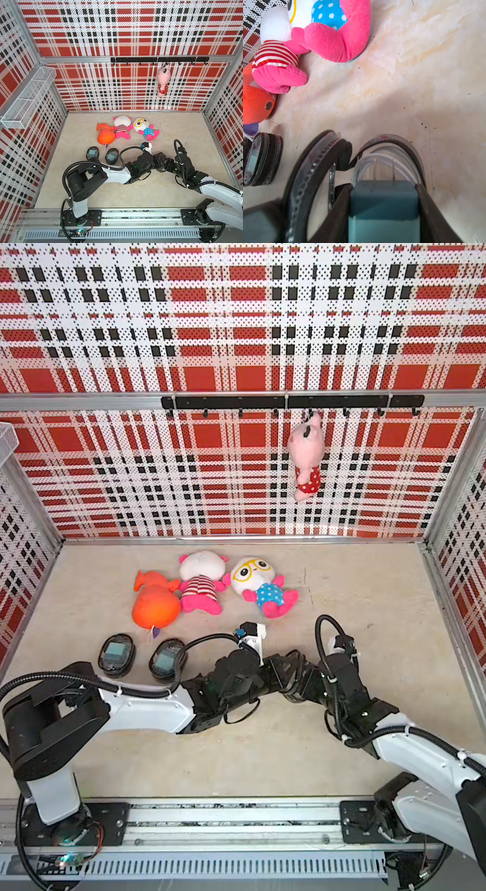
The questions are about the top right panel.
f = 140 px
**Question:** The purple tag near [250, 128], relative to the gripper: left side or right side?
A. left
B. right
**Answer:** A

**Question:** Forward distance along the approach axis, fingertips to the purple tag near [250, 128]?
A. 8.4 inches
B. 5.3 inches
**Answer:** A

